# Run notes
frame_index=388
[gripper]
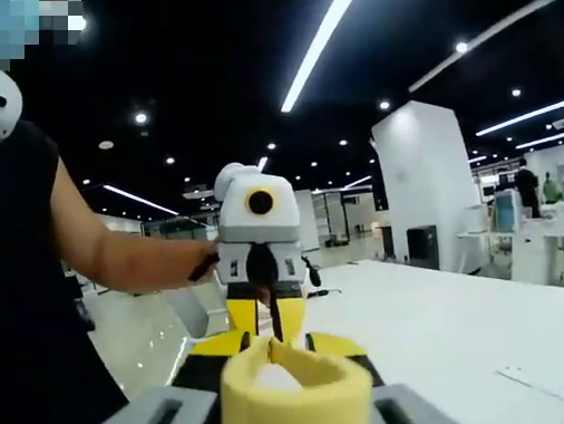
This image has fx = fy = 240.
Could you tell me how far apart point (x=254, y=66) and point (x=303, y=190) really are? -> 3.38 meters
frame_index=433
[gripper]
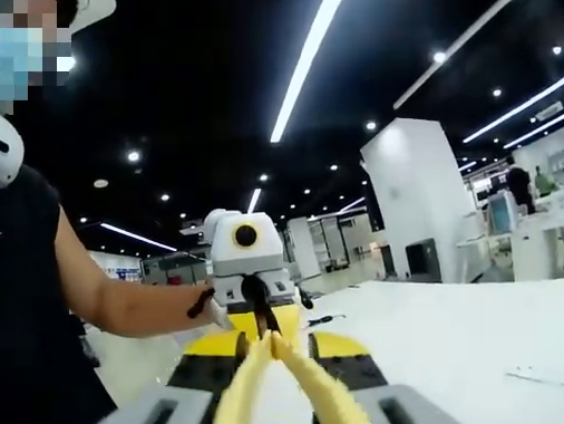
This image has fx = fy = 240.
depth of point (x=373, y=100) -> 2.66 meters
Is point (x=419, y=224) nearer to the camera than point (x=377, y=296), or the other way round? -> point (x=377, y=296)
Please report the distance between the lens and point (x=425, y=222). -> 2.59 meters
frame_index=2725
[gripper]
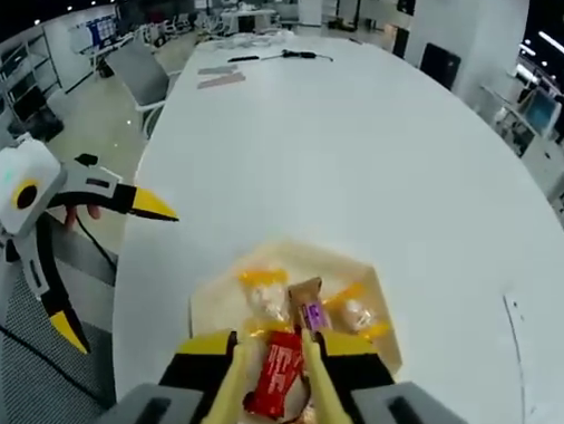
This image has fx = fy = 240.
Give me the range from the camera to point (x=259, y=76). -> 0.65 meters
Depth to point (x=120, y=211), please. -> 0.18 meters
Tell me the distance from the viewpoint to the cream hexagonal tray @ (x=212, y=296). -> 0.23 meters
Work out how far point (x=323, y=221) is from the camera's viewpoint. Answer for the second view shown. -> 5.63 meters
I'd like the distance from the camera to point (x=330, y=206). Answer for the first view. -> 5.28 meters
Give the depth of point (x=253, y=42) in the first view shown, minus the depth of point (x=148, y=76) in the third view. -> 0.78 meters
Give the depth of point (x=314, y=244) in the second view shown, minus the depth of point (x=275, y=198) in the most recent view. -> 5.30 meters
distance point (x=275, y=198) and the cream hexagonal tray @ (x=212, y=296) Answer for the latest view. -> 0.17 meters
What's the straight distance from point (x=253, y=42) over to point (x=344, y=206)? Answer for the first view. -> 4.01 meters
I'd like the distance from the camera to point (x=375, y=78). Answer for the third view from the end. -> 2.42 meters
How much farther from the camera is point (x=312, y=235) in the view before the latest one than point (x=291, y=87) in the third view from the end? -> 3.46 meters
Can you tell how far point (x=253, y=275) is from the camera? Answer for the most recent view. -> 0.25 meters
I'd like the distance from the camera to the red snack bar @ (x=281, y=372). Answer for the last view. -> 0.17 meters
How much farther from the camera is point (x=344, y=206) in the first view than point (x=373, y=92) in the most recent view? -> 4.51 meters
